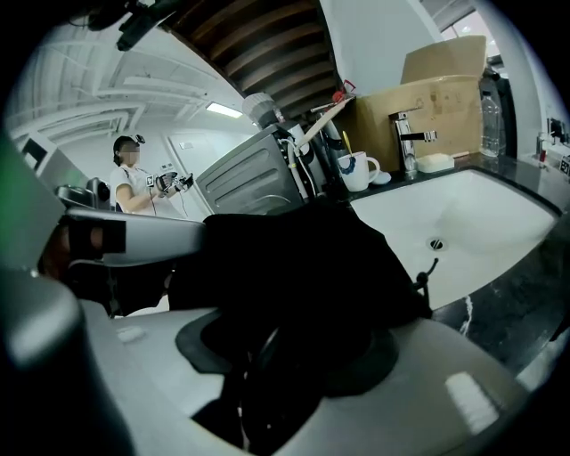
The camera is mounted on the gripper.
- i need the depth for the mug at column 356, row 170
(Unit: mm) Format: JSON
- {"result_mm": 293}
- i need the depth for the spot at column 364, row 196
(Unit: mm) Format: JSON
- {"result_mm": 316}
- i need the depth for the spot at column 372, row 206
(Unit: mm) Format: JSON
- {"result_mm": 268}
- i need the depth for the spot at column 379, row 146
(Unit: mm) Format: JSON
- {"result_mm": 330}
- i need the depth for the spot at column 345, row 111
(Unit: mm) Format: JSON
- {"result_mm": 373}
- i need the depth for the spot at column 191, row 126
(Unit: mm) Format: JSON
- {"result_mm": 1993}
